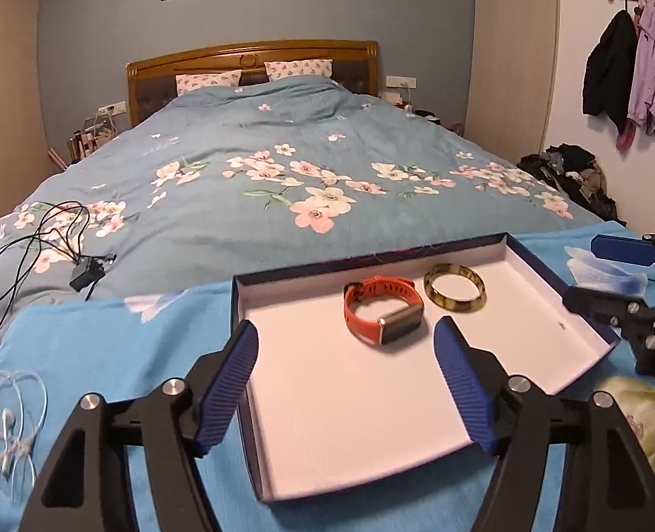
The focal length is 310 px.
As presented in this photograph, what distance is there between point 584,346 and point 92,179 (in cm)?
122.2

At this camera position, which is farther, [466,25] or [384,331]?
[466,25]

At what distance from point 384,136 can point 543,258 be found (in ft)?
2.979

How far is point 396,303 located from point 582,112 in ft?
5.822

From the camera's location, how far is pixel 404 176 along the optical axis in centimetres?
80.3

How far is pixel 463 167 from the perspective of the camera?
872 mm

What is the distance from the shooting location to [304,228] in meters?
0.487

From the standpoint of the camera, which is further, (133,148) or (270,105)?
(270,105)

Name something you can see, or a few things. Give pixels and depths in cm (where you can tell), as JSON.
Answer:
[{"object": "brighter blue flowered cloth", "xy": [102, 352], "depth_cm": 21.5}, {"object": "shallow box lid", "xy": [521, 260], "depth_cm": 30.1}, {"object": "charger", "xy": [82, 278], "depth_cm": 43.5}, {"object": "mottled yellow-brown bangle", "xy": [454, 293]}, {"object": "blue quilt", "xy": [291, 158], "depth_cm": 78.8}, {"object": "wooden headboard", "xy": [250, 58], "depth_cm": 170.5}]

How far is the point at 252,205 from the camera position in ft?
1.672

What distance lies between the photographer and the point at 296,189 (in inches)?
22.40

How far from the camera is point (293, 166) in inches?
29.40

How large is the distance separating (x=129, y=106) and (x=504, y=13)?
9.194ft

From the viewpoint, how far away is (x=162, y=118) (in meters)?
1.348

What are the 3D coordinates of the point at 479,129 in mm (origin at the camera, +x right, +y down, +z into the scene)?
(1233, -1098, 2174)

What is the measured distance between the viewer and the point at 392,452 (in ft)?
0.553

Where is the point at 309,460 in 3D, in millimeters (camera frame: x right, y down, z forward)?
(-13, 119, 165)

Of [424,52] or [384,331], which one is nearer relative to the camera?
[384,331]
